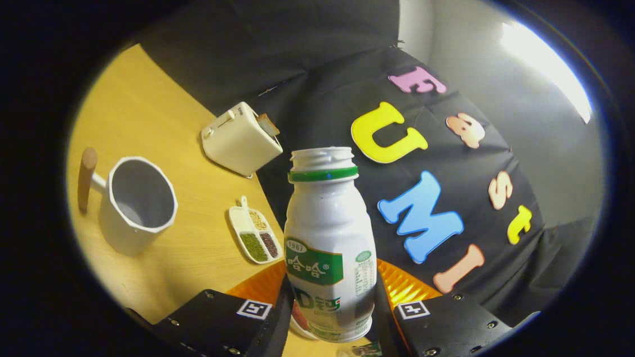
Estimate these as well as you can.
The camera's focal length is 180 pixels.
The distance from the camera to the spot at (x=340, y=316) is eight centimetres.
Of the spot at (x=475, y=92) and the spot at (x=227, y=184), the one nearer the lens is the spot at (x=227, y=184).
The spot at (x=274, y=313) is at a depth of six centimetres.
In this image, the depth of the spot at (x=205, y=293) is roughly seven centimetres.
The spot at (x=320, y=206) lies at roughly nine centimetres from the camera.
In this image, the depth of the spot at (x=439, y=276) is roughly fifty-eight centimetres.
